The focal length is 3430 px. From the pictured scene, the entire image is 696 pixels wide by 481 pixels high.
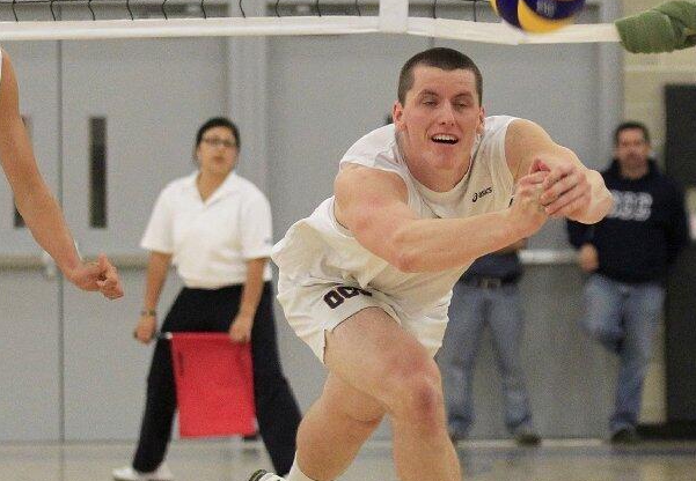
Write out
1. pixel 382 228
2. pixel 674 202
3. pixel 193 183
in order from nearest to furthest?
pixel 382 228 < pixel 193 183 < pixel 674 202

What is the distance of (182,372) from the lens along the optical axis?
656 inches

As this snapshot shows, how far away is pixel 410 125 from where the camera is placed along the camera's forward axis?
847 cm

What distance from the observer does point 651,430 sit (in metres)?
22.8

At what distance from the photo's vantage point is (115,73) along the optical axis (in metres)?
22.8

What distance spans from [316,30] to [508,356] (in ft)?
31.6

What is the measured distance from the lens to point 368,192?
26.8 ft

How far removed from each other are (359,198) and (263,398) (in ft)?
23.2

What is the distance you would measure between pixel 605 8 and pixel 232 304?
22.2 ft

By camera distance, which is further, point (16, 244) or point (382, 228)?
point (16, 244)

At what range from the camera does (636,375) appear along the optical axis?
873 inches

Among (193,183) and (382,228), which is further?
(193,183)

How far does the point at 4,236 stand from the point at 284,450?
837 cm

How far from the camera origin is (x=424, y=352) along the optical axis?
8.53 meters

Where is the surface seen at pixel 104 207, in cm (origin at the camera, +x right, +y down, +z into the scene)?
(-162, -22, 2281)

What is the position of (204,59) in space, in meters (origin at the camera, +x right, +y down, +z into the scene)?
(-0.96, -1.21, 22.93)

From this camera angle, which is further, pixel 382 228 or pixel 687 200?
pixel 687 200

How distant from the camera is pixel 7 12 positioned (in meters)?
22.6

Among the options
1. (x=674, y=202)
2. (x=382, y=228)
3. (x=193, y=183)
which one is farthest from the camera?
(x=674, y=202)

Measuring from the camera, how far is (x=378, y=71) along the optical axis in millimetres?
23010

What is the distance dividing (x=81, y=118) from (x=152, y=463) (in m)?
6.50

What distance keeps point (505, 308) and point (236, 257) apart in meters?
5.44

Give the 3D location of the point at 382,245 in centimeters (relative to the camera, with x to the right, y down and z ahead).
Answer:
(8, 1, 790)
